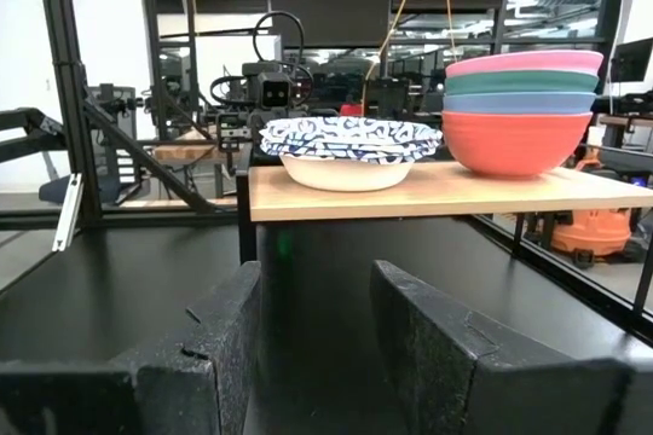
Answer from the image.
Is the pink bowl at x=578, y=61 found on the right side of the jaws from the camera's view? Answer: Yes
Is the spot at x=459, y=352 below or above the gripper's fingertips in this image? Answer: Below
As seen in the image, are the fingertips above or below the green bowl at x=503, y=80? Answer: Below
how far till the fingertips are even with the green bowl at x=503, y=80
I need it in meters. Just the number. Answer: 0.295
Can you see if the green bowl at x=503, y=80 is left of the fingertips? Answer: No
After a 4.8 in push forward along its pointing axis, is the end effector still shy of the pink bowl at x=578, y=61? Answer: Yes
